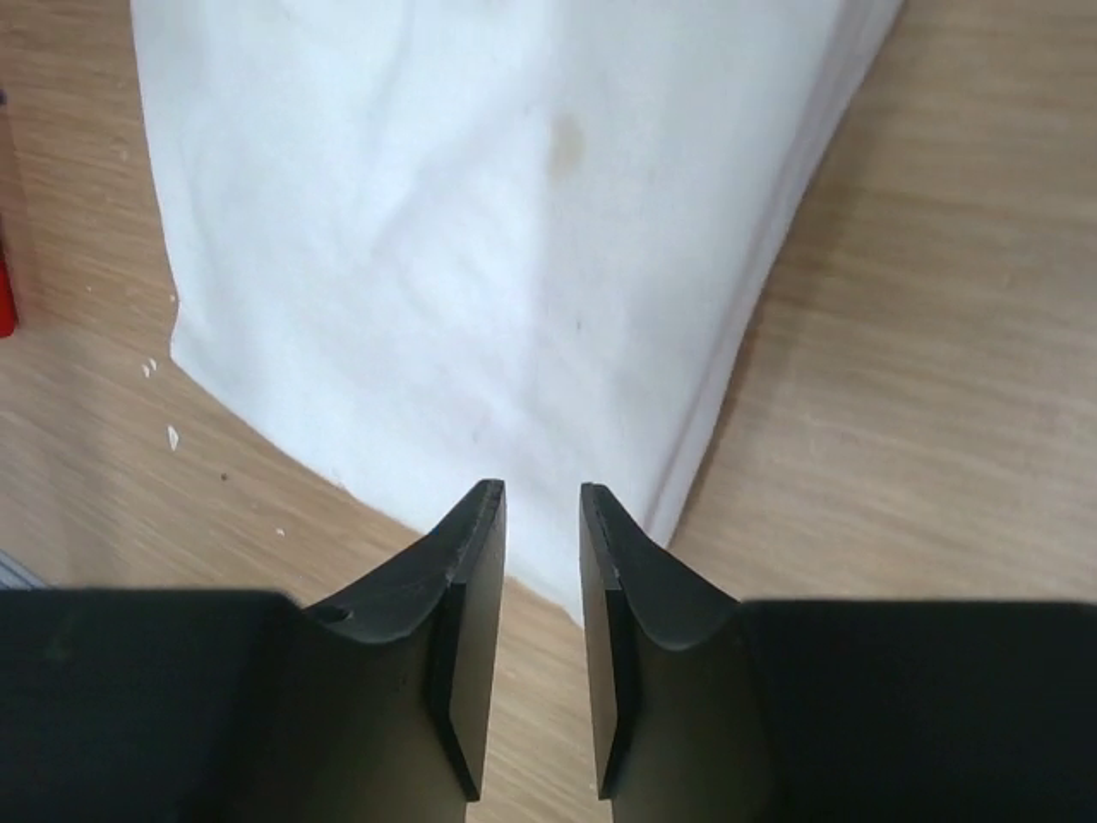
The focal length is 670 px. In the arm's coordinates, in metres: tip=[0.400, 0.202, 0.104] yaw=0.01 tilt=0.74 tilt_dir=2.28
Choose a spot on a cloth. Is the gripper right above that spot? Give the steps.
Cloth: at (473, 232)
Going straight down, the gripper lands at: (649, 413)
Gap right in the picture ≈ -0.057 m
Gap up in the picture ≈ 0.051 m
Picture right, in the arm's axes = (cos(yaw), sin(yaw)) = (cos(0.01), sin(0.01)) = (1.000, 0.010)
Picture up, in the arm's axes = (-sin(yaw), cos(yaw)) = (-0.010, 1.000)
Move = gap right × picture right + gap up × picture up = -0.057 × (1.000, 0.010) + 0.051 × (-0.010, 1.000) = (-0.058, 0.050) m
New position = tip + move = (0.400, 0.202) + (-0.058, 0.050) = (0.342, 0.252) m
Distance to move = √((-0.058)² + 0.050²) = 0.077 m
Lined up (within 0.02 m)? 0.077 ≥ 0.02, so no
